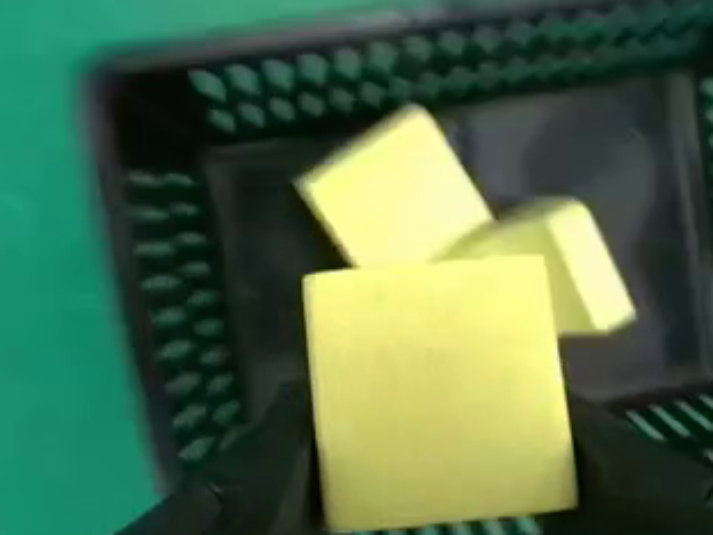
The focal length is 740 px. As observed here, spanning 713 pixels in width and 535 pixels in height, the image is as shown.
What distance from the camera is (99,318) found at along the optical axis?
0.599 ft

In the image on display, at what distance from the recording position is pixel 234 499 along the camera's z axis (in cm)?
6.9

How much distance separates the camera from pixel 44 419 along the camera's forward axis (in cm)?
18.4

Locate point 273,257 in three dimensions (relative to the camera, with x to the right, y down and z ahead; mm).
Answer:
(-20, -2, 181)

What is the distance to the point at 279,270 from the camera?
7.15 inches

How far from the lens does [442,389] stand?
7.9 cm

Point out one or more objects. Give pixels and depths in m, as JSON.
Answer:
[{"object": "yellow-green block", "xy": [437, 387], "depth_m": 0.079}]

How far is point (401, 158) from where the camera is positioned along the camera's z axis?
0.452 ft

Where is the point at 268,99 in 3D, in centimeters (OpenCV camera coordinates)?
(-1.7, -3.3, 14.7)

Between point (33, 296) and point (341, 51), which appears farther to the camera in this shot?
point (33, 296)

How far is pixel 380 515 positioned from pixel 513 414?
0.71 inches

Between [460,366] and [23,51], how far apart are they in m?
0.142

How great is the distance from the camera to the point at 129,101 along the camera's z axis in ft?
0.416

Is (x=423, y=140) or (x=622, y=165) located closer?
(x=423, y=140)

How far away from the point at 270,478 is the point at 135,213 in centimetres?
7.2

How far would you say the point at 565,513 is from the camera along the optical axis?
3.44 inches

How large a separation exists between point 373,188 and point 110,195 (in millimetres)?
47

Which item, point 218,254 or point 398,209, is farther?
point 218,254
